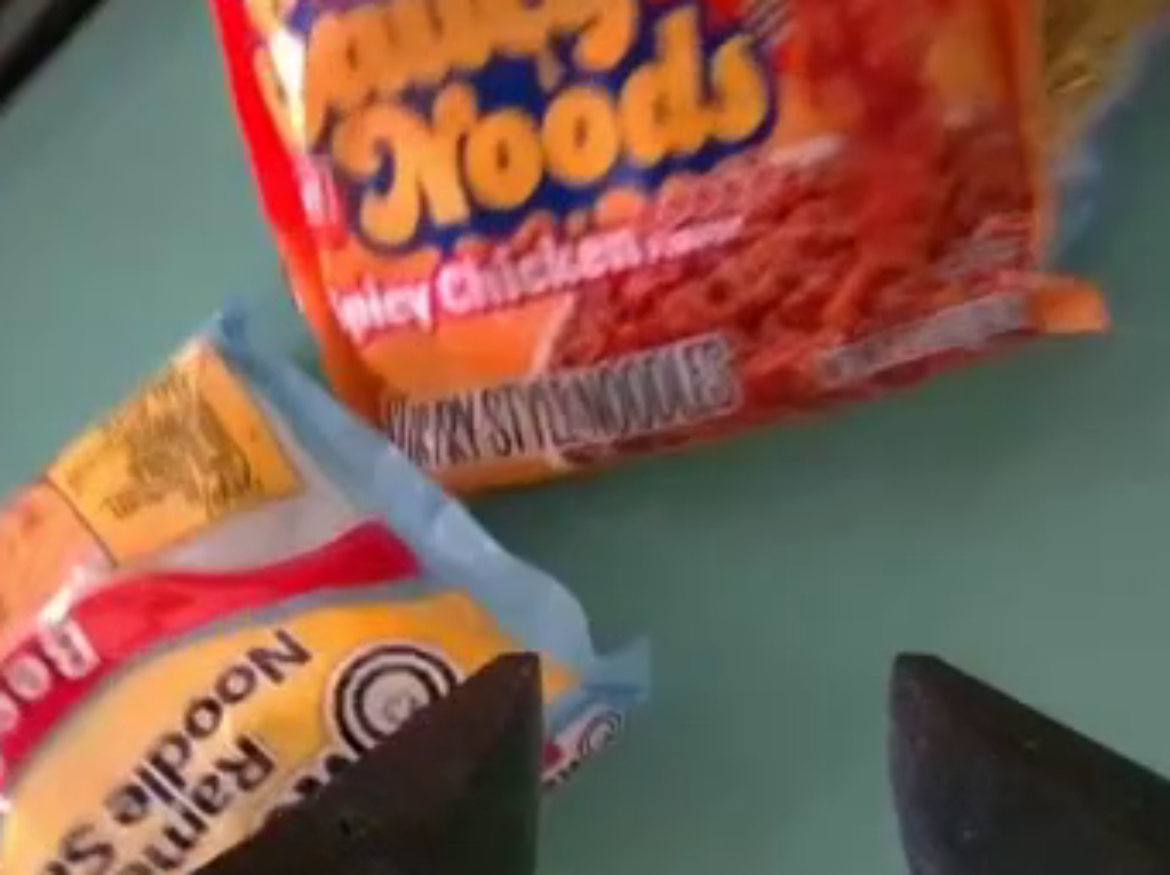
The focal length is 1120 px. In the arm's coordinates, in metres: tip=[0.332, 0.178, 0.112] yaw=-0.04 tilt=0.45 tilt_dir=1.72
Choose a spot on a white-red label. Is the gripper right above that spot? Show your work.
White-red label: pixel (97, 705)
Where the gripper would land: (722, 654)
Error right in the picture ≈ -0.101 m
Error up in the picture ≈ -0.006 m
Picture right, in the arm's axes = (cos(yaw), sin(yaw)) = (cos(-0.04), sin(-0.04)) = (0.999, -0.040)
Picture up, in the arm's axes = (-sin(yaw), cos(yaw)) = (0.040, 0.999)
Move = error right × picture right + error up × picture up = -0.101 × (0.999, -0.040) + (-0.006) × (0.040, 0.999) = (-0.101, -0.002) m
Goal = tip + move = (0.332, 0.178) + (-0.101, -0.002) = (0.231, 0.176) m
Distance to move = √((-0.101)² + (-0.002)²) = 0.101 m
Lined up (within 0.02 m)? 0.101 ≥ 0.02, so no
